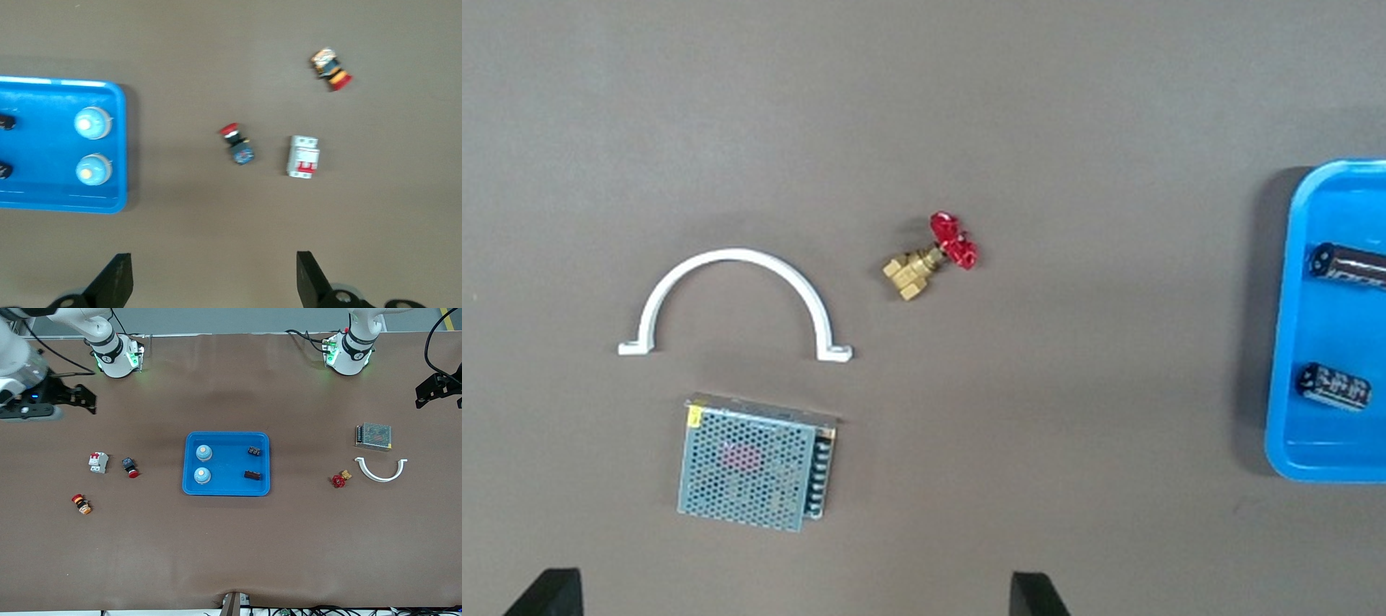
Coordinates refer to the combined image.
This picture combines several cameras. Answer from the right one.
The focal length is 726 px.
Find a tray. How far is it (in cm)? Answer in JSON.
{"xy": [1359, 445], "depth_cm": 61.9}
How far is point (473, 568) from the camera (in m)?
0.692
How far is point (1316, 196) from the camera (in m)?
0.584
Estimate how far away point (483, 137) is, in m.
0.615
